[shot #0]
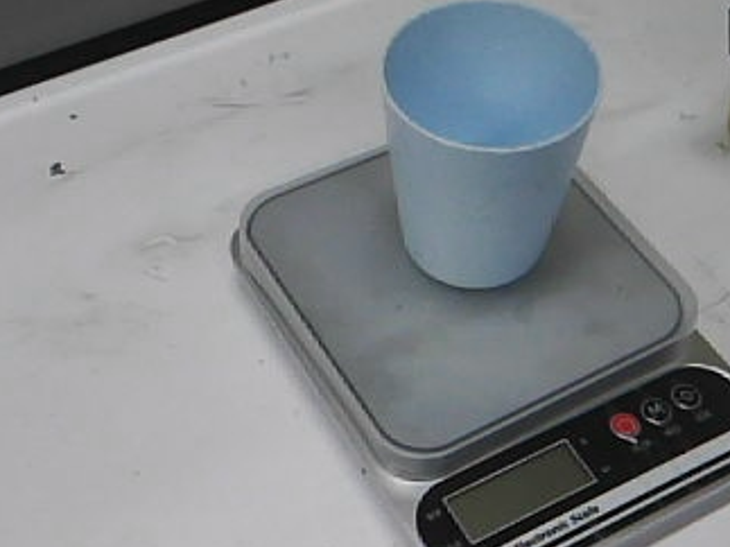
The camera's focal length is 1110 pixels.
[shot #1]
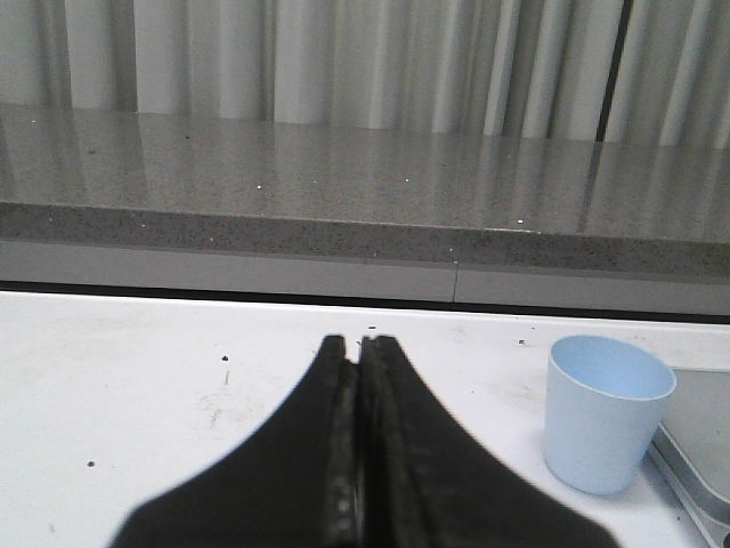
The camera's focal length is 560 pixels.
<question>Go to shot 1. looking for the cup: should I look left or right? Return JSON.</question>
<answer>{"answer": "right"}</answer>
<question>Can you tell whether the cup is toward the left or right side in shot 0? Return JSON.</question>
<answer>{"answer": "right"}</answer>
